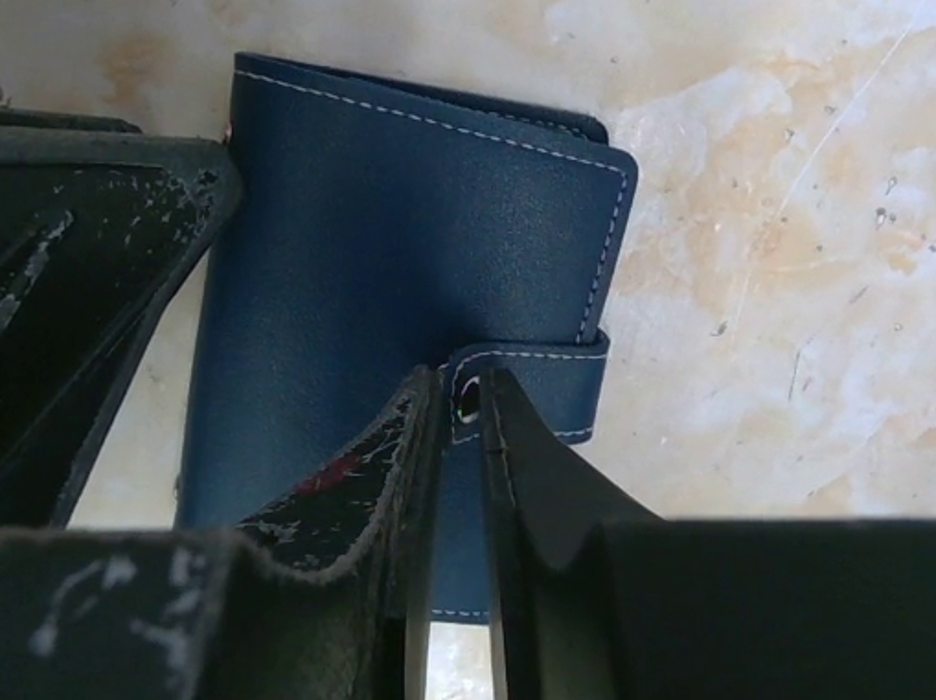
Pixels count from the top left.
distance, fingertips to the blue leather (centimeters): 2.7
